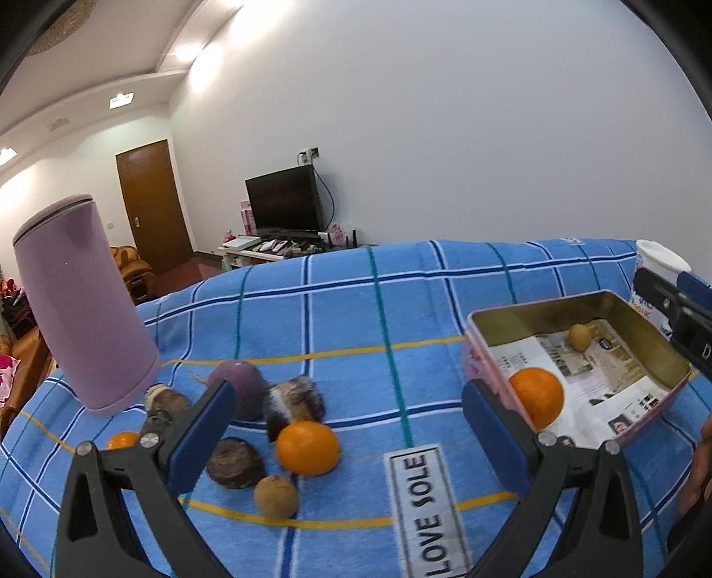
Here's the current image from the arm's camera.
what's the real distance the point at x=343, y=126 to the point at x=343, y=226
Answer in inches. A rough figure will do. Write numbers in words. Twenty-six inches
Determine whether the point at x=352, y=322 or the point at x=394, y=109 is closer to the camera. The point at x=352, y=322
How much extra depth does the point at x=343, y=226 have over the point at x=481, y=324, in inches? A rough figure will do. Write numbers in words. Fifty-nine inches
